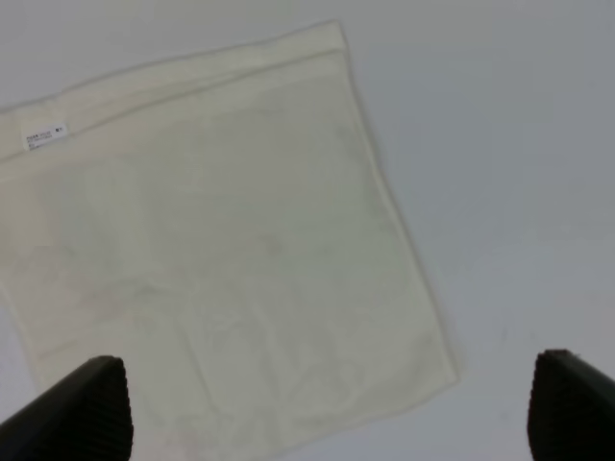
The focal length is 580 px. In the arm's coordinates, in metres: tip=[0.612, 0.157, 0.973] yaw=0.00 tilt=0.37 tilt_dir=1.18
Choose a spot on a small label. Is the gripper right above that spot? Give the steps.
Small label: at (43, 137)
Going straight down, the gripper lands at: (258, 259)
Gap right in the picture: about -0.128 m
Gap up in the picture: about 0.075 m
Picture right, in the arm's axes = (cos(yaw), sin(yaw)) = (cos(0.00), sin(0.00)) = (1.000, 0.000)
Picture up, in the arm's axes = (-sin(yaw), cos(yaw)) = (0.000, 1.000)
Move = gap right * picture right + gap up * picture up = -0.128 * (1.000, 0.000) + 0.075 * (0.000, 1.000) = (-0.128, 0.075) m
New position = tip + move = (0.612, 0.157) + (-0.128, 0.075) = (0.484, 0.232) m
Distance to move = sqrt((-0.128)^2 + 0.075^2) = 0.148 m
Lined up (within 0.02 m)? 0.148 >= 0.02, so no
